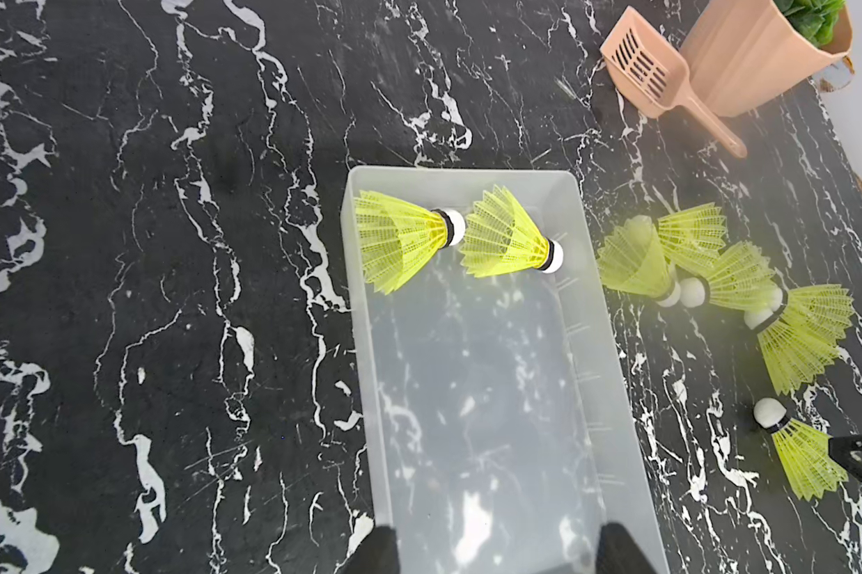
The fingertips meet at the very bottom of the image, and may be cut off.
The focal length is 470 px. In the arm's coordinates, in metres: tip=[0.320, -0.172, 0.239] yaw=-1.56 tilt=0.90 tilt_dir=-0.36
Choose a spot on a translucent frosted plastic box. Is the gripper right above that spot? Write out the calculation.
Translucent frosted plastic box: pixel (504, 456)
Going straight down, the gripper lands at: (350, 495)
Offset right in the image ≈ 0.103 m
Offset up in the image ≈ 0.022 m
Image right, in the arm's axes = (cos(yaw), sin(yaw)) = (cos(-1.56), sin(-1.56)) = (0.011, -1.000)
Image up, in the arm's axes = (-sin(yaw), cos(yaw)) = (1.000, 0.011)
Move = offset right × image right + offset up × image up = 0.103 × (0.011, -1.000) + 0.022 × (1.000, 0.011) = (0.023, -0.103) m
Target = tip + move = (0.320, -0.172) + (0.023, -0.103) = (0.343, -0.275) m
Distance to move = √(0.023² + (-0.103)²) = 0.106 m
Lined up (within 0.02 m)? 0.106 ≥ 0.02, so no
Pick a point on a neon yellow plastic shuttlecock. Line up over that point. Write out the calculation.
Neon yellow plastic shuttlecock: pixel (815, 473)
Going straight down, the gripper lands at: (350, 495)
Offset right in the image ≈ 0.379 m
Offset up in the image ≈ 0.010 m
Image right, in the arm's axes = (cos(yaw), sin(yaw)) = (cos(-1.56), sin(-1.56)) = (0.011, -1.000)
Image up, in the arm's axes = (-sin(yaw), cos(yaw)) = (1.000, 0.011)
Move = offset right × image right + offset up × image up = 0.379 × (0.011, -1.000) + 0.010 × (1.000, 0.011) = (0.014, -0.379) m
Target = tip + move = (0.320, -0.172) + (0.014, -0.379) = (0.334, -0.551) m
Distance to move = √(0.014² + (-0.379)²) = 0.379 m
Lined up before the move (within 0.02 m)? 0.379 ≥ 0.02, so no
